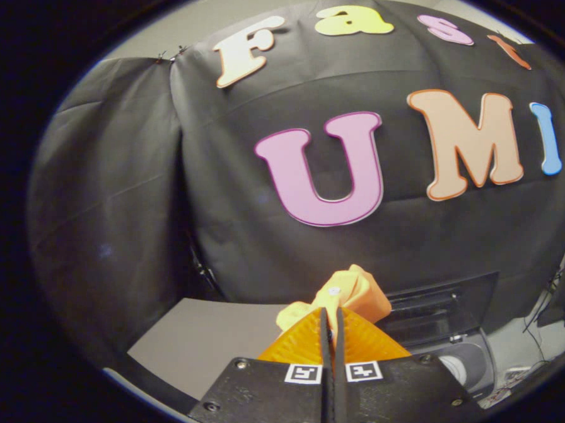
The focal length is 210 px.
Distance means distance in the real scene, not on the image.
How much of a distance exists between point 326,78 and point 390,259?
55.0cm

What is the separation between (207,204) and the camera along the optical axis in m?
0.609

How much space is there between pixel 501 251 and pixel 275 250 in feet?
2.318

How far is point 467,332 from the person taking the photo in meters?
0.249

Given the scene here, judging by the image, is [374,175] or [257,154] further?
[257,154]

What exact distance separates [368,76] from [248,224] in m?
0.534

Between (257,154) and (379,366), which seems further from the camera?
(257,154)

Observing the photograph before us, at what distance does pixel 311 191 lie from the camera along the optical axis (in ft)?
1.590

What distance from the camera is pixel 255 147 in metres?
0.497

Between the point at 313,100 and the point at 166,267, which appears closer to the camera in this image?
the point at 313,100

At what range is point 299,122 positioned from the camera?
1.416ft

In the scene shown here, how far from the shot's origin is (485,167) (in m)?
0.299

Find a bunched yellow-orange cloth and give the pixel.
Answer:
(347, 293)

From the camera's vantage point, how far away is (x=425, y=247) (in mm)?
433

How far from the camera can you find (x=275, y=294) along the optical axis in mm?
649

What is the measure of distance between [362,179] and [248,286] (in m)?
0.533

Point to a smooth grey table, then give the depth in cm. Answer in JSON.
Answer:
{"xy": [203, 342], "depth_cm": 30.2}

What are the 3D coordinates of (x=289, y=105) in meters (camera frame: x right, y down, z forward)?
(-0.001, -0.283, 0.425)

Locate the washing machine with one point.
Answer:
(462, 360)

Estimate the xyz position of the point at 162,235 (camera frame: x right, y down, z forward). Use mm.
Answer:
(-367, 72, 540)
